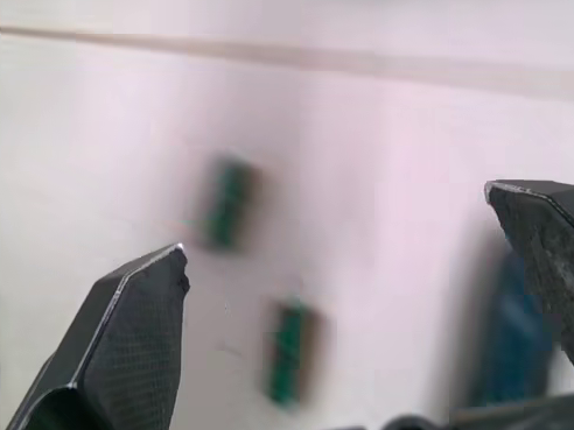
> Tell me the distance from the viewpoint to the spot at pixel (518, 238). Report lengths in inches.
I'd estimate 3.6 inches.
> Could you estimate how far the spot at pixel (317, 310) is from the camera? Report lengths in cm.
Roughly 22.5 centimeters from the viewpoint.
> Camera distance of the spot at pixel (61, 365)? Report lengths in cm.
6.6 centimeters or so.
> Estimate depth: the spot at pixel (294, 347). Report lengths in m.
0.219 meters from the camera.
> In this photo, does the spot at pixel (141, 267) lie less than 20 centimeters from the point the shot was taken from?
Yep
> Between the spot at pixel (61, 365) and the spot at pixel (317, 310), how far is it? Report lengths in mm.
Straight line: 168 millimeters.
